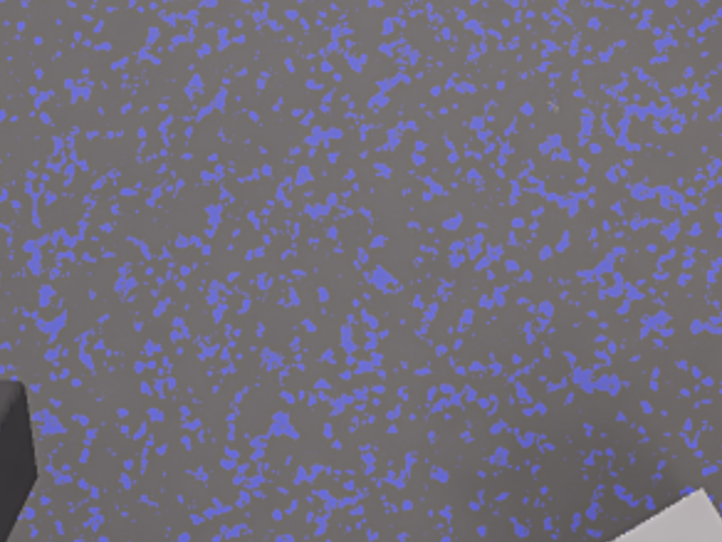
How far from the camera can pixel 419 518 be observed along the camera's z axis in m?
0.26

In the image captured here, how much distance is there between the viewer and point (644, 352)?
26.0 centimetres

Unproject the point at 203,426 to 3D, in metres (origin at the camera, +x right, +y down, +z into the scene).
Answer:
(-0.032, 0.032, 0.275)

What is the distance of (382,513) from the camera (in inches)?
10.41

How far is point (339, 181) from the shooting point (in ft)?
0.92

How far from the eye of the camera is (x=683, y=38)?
10.65 inches

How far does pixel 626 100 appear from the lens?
0.887ft

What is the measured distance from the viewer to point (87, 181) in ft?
0.95

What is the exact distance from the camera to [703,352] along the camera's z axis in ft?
0.85

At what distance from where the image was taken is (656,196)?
265mm
